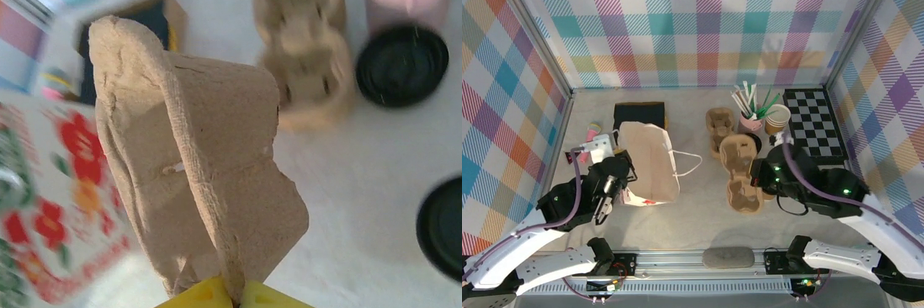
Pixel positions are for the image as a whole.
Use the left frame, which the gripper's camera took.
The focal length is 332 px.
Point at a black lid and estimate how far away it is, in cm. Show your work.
Position in the image: (401, 62)
Edge pixels: (402, 24), (402, 107)
Span in the image = 107 - 24 = 83 px
True span ≈ 9.0 cm
Depth = focal length · true span / span in the image = 332 · 9.0 / 83 = 36.0 cm
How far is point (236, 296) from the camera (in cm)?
7.9
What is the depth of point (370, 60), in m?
0.378
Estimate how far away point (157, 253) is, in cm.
15.0
